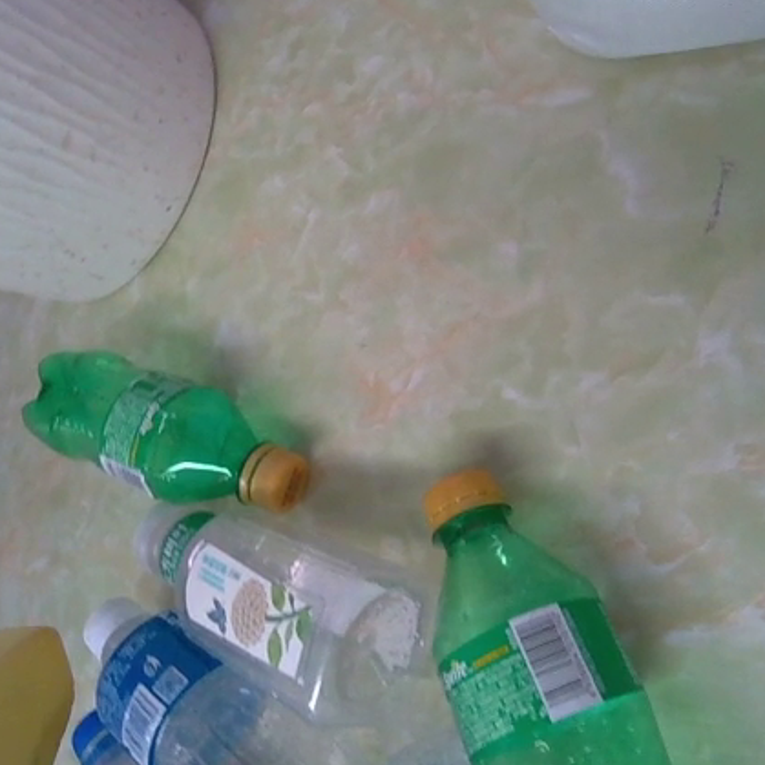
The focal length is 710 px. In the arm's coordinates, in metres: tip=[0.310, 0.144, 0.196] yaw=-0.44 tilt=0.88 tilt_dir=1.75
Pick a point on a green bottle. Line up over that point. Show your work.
Green bottle: at (541, 665)
Spot straight below the gripper: (729, 585)
Offset right in the picture ≈ -0.044 m
Offset up in the picture ≈ -0.021 m
Picture right, in the arm's axes = (cos(yaw), sin(yaw)) = (cos(-0.44), sin(-0.44)) = (0.905, -0.426)
Picture up, in the arm's axes = (-sin(yaw), cos(yaw)) = (0.426, 0.905)
Move = offset right · picture right + offset up · picture up = -0.044 · (0.905, -0.426) + (-0.021) · (0.426, 0.905) = (-0.049, 0.000) m
Target = tip + move = (0.310, 0.144) + (-0.049, 0.000) = (0.261, 0.144) m
Distance to move = √((-0.049)² + 0.000²) = 0.049 m
Already lined up (within 0.02 m)? 0.049 ≥ 0.02, so no
